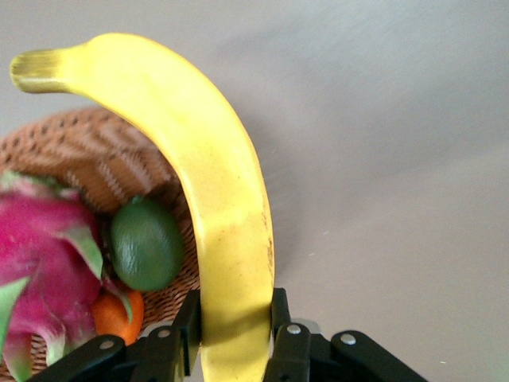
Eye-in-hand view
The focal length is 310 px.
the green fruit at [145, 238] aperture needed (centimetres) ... 6
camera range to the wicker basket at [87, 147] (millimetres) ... 255
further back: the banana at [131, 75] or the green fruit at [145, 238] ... green fruit
